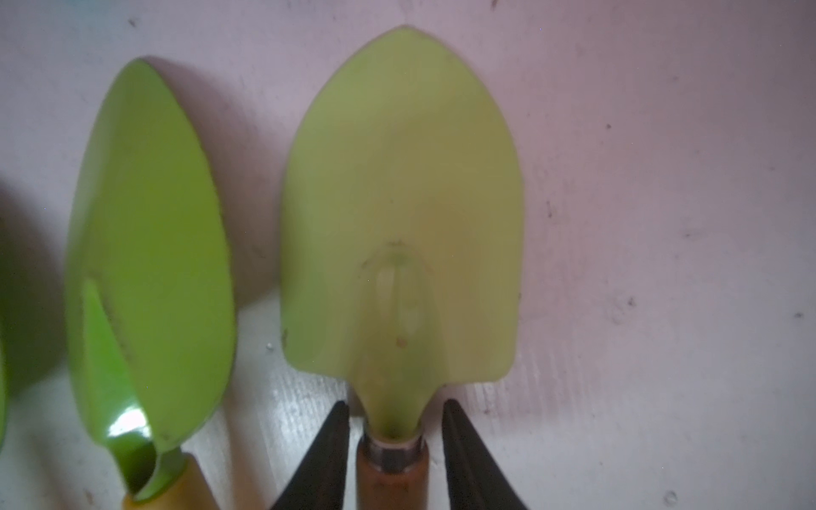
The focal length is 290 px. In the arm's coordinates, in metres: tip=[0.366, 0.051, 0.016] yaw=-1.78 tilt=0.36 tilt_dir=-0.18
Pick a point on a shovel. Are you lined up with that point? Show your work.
Shovel: at (148, 284)
Spot straight below the gripper: (395, 417)
Error right in the image ~ -0.062 m
Error up in the image ~ 0.045 m
Image right, in the arm's axes = (cos(yaw), sin(yaw)) = (cos(-1.78), sin(-1.78)) = (-0.208, -0.978)
Image up, in the arm's axes = (-sin(yaw), cos(yaw)) = (0.978, -0.208)
Move = error right * image right + error up * image up = -0.062 * (-0.208, -0.978) + 0.045 * (0.978, -0.208) = (0.057, 0.051) m
Goal = tip + move = (0.366, 0.051) + (0.057, 0.051) = (0.423, 0.102) m
Length of the move = sqrt(0.057**2 + 0.051**2) = 0.076 m
Lined up (within 0.02 m)? 0.076 >= 0.02, so no
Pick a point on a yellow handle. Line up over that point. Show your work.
Yellow handle: at (188, 494)
Spot straight below the gripper: (395, 417)
Error right in the image ~ -0.059 m
Error up in the image ~ -0.014 m
Image right, in the arm's axes = (cos(yaw), sin(yaw)) = (cos(-1.78), sin(-1.78)) = (-0.208, -0.978)
Image up, in the arm's axes = (-sin(yaw), cos(yaw)) = (0.978, -0.208)
Move = error right * image right + error up * image up = -0.059 * (-0.208, -0.978) + (-0.014) * (0.978, -0.208) = (-0.001, 0.061) m
Goal = tip + move = (0.366, 0.051) + (-0.001, 0.061) = (0.365, 0.112) m
Length of the move = sqrt((-0.001)**2 + 0.061**2) = 0.061 m
Lined up before the move (within 0.02 m)? 0.061 >= 0.02, so no
